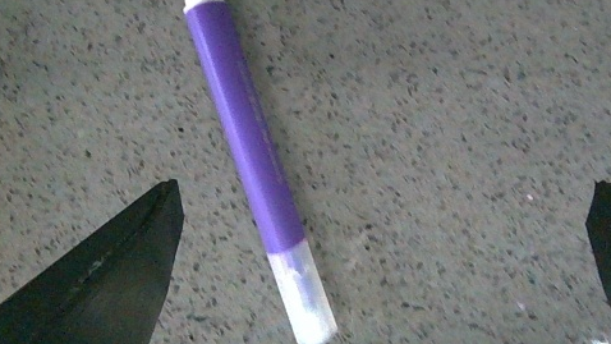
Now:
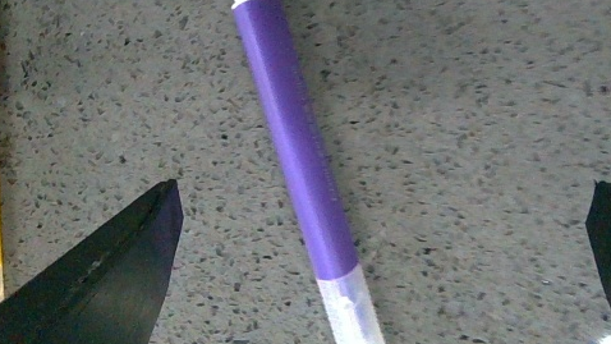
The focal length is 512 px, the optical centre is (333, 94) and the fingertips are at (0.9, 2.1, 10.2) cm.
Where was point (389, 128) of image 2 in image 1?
[329, 116]
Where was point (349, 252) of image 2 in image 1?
[295, 228]
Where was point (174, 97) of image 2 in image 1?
[134, 95]
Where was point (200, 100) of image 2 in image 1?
[157, 97]
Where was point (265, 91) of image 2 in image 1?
[215, 87]
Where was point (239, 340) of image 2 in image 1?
[199, 316]
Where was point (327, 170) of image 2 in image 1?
[274, 155]
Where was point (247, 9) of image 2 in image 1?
[196, 14]
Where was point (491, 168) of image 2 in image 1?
[423, 149]
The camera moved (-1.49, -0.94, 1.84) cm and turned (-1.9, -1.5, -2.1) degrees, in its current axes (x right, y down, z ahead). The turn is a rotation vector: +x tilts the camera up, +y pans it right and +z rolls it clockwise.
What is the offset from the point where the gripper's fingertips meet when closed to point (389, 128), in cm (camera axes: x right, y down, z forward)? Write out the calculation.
In image 1: (329, 116)
Lens distortion: small
With the camera's turn undone = (329, 116) rotated by (1.9, 1.5, 2.1) degrees = (342, 99)
Disparity in x = 342 - 389 = -47 px
Pixels from centre = 342 - 333 = 9 px
Depth = (focal length * move right - pixels from centre * move ahead) / disparity = (512 * (-1.49) - 9 * 1.84) / (-47) = (-762.88 - 16.56) / (-47) = -779.44 / (-47) = 16.6 cm
Right of the camera = (x - centre x) * depth / focal length = (389 - 333) * 16.6 / 512 = 1.8 cm
Down from the camera = (y - centre y) * depth / focal length = (128 - 94) * 16.6 / 512 = 1.1 cm
From the fingertips = (right, down, depth) - fingertips = (1.8, 1.1, 16.6) - (0.9, 2.1, 10.2) = (0.9, -1.0, 6.4) cm
Between the fingers? no
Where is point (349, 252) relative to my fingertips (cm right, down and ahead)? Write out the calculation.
In image 1: (295, 228)
Lens distortion: small
With the camera's turn undone = (295, 228) rotated by (1.9, 1.5, 2.1) degrees = (304, 209)
Disparity in x = 304 - 349 = -45 px
Pixels from centre = 304 - 333 = -29 px
Depth = (focal length * move right - pixels from centre * move ahead) / disparity = (512 * (-1.49) - (-29) * 1.84) / (-45) = (-762.88 - (-53.36)) / (-45) = -709.52 / (-45) = 15.8 cm
Right of the camera = (x - centre x) * depth / focal length = (349 - 333) * 15.8 / 512 = 0.5 cm
Down from the camera = (y - centre y) * depth / focal length = (252 - 94) * 15.8 / 512 = 4.9 cm
From the fingertips = (right, down, depth) - fingertips = (0.5, 4.9, 15.8) - (0.9, 2.1, 10.2) = (-0.4, 2.8, 5.6) cm
Between the fingers? no
